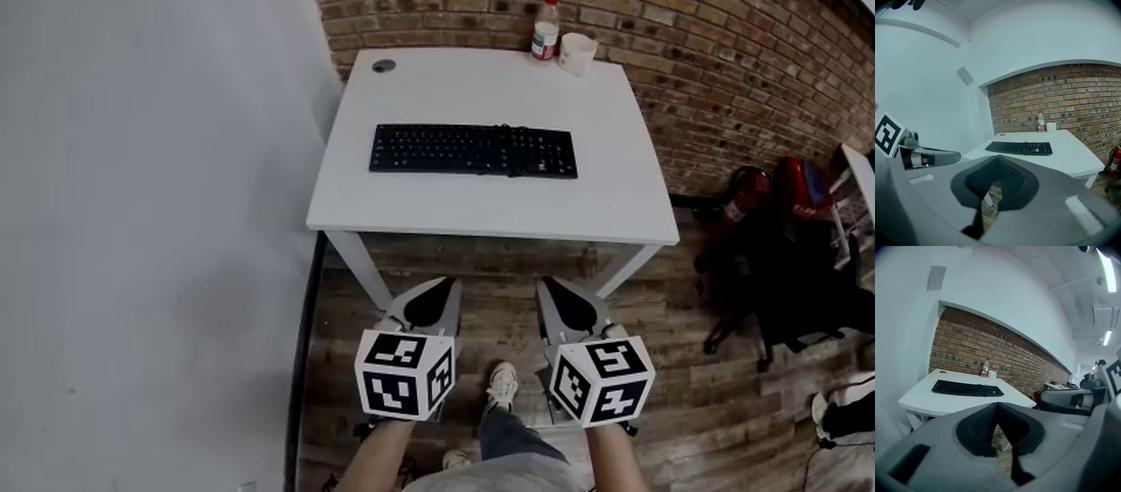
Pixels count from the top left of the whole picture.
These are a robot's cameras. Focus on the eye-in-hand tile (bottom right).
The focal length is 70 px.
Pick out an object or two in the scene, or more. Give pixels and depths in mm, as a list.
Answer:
- keyboard (967,388): 413 mm

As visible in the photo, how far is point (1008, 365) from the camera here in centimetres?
101.8

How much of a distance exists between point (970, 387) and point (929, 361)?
57.5 centimetres

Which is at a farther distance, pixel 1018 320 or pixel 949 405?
pixel 1018 320

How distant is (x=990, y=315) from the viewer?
0.621 m

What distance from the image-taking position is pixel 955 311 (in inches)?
22.81

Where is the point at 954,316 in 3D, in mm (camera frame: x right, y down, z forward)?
(-457, -556, 588)

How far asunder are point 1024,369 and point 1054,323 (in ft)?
4.147

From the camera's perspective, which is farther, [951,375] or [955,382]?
[951,375]

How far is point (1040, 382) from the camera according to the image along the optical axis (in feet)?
5.011

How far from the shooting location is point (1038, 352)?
4.205 feet

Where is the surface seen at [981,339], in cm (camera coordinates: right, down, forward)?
(-18.7, -34.3, 77.8)

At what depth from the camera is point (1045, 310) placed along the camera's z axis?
3.297 ft

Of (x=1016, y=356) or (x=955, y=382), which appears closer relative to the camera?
(x=955, y=382)

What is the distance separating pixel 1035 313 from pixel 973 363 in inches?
45.60

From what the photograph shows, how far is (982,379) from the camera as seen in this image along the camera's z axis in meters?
0.742

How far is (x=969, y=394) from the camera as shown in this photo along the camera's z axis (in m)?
0.377

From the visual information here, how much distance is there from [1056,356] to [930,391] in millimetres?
2095
